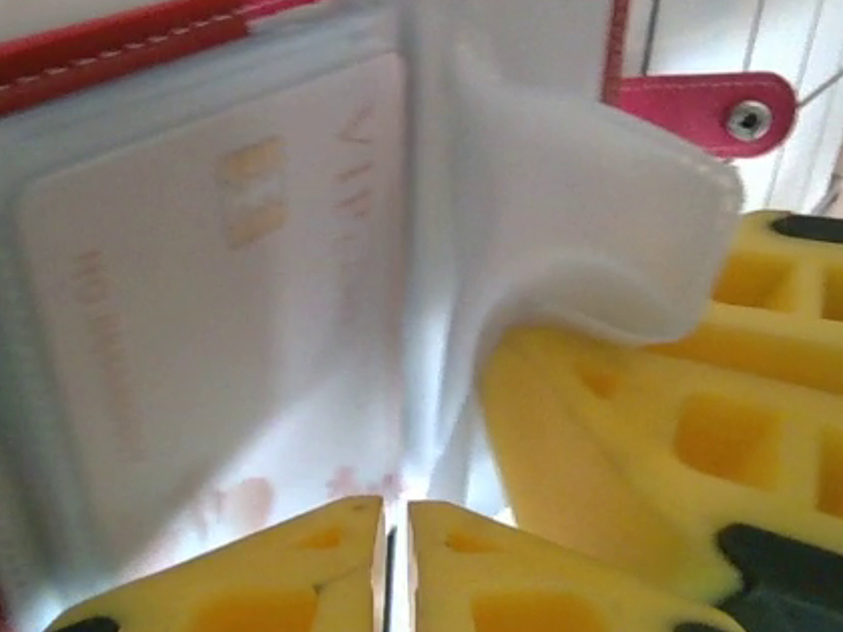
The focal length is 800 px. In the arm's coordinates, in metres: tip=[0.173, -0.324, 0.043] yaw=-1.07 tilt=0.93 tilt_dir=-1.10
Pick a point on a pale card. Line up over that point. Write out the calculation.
Pale card: at (209, 342)
Where the gripper would land: (259, 455)
Offset right in the picture ≈ -0.005 m
Offset up in the picture ≈ 0.021 m
Picture right, in the arm's axes = (cos(yaw), sin(yaw)) = (cos(-1.07), sin(-1.07)) = (0.480, -0.877)
Picture up, in the arm's axes = (-sin(yaw), cos(yaw)) = (0.877, 0.480)
Move = offset right × picture right + offset up × picture up = -0.005 × (0.480, -0.877) + 0.021 × (0.877, 0.480) = (0.016, 0.014) m
Goal = tip + move = (0.173, -0.324) + (0.016, 0.014) = (0.189, -0.310) m
Length of the move = √(0.016² + 0.014²) = 0.021 m
Lined up to begin with (within 0.02 m)? 0.021 ≥ 0.02, so no
